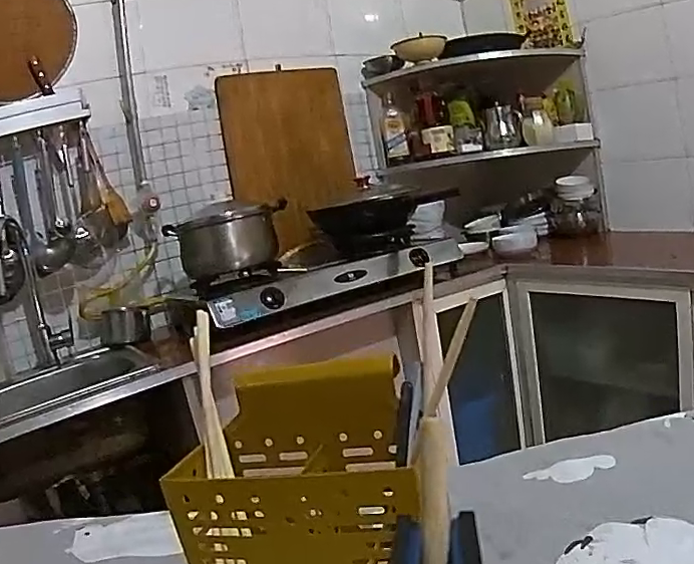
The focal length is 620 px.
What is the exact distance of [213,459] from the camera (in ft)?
1.24

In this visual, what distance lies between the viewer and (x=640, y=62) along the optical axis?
173.6cm

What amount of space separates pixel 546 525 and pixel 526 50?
1.77m

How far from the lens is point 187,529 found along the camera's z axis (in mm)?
334

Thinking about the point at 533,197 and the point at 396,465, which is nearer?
the point at 396,465

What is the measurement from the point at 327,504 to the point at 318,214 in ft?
4.60

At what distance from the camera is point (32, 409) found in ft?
3.46

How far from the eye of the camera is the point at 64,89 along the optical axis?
1573 millimetres

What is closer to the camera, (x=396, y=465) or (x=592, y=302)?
(x=396, y=465)

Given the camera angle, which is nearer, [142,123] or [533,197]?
[142,123]

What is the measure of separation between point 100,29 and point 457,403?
1.49 m

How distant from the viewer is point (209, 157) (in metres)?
1.82

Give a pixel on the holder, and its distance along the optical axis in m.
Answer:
(309, 544), 0.312 m

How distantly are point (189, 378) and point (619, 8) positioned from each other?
1702 millimetres

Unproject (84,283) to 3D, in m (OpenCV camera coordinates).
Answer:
(-0.720, -0.014, 1.590)

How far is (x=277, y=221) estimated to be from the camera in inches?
74.06

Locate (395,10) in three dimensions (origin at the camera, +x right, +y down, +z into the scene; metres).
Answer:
(0.153, -1.025, 2.166)

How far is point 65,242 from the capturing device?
151.2 centimetres
